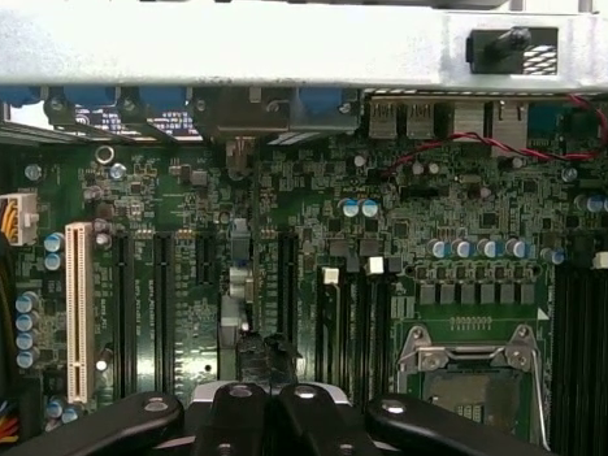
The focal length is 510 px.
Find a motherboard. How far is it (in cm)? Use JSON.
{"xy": [403, 278], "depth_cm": 25.9}
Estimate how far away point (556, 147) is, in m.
0.26
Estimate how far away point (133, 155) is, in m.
0.25
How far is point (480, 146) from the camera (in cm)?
25.0
